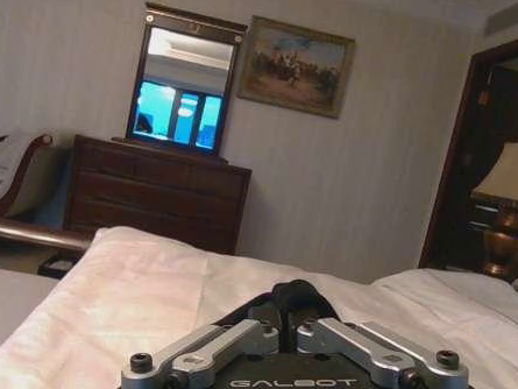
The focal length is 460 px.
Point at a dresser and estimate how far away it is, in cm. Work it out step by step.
Location: (186, 197)
Edges: (71, 181), (242, 207)
Apparent span = sqrt((242 - 71)^2 + (207 - 181)^2) = 173 px
Real span ≈ 108.8 cm
Distance from the camera = focal length * real span / apparent span = 460 * 108.8 / 173 = 289.3 cm
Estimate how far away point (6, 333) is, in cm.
105.5
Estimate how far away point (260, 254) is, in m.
3.52
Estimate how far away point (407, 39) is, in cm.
342.6
